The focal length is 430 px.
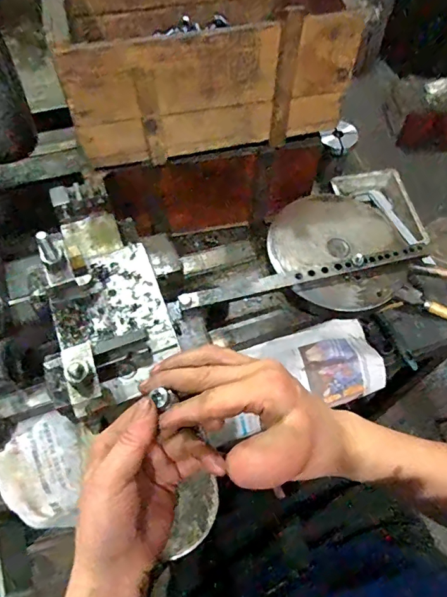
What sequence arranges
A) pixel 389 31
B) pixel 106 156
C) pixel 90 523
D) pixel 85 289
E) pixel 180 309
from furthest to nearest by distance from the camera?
pixel 389 31 > pixel 106 156 > pixel 180 309 > pixel 85 289 > pixel 90 523

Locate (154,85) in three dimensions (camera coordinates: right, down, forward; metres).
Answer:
(-0.078, -0.243, 0.526)

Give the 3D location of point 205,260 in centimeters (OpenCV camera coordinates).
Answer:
(-2.4, -4.9, 59.5)

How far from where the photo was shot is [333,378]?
61.3cm

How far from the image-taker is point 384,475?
28.6 centimetres

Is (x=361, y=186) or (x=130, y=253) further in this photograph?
(x=361, y=186)

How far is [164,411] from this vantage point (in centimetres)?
28.5

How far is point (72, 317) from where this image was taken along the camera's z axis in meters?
0.455

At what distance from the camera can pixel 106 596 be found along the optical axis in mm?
262

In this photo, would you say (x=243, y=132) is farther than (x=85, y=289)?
Yes

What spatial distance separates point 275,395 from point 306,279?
303 millimetres

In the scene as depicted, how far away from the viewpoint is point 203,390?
0.283m

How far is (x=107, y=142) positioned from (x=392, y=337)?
48.5 cm

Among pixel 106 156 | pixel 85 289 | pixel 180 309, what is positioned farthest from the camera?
pixel 106 156

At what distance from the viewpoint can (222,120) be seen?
59.4 cm

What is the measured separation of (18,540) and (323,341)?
50.7 cm

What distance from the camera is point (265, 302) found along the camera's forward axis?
580mm

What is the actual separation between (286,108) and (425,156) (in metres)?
1.524

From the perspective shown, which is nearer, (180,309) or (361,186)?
(180,309)

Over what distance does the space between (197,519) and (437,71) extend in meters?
2.271

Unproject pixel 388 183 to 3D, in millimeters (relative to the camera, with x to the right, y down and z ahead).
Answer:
(301, -208, 796)

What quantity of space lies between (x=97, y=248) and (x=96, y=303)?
0.375ft

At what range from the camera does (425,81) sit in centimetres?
202.6
